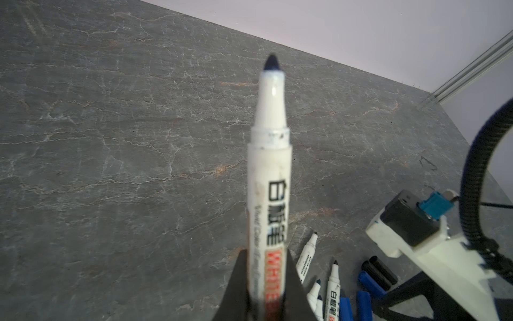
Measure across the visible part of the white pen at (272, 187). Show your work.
Real size ~ 1.2 cm
Opposite edges: (247, 187), (289, 188)
Apparent size = sqrt((289 - 247)**2 + (188 - 187)**2) = 42 px
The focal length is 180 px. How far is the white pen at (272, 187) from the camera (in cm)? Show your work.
Depth = focal length * real size / apparent size = 180 * 1.2 / 42 = 5.1 cm
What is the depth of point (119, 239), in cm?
18.1
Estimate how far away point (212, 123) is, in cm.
28.4
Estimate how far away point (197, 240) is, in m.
0.201
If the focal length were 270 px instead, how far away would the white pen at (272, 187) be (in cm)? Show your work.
Depth = focal length * real size / apparent size = 270 * 1.2 / 42 = 7.7 cm
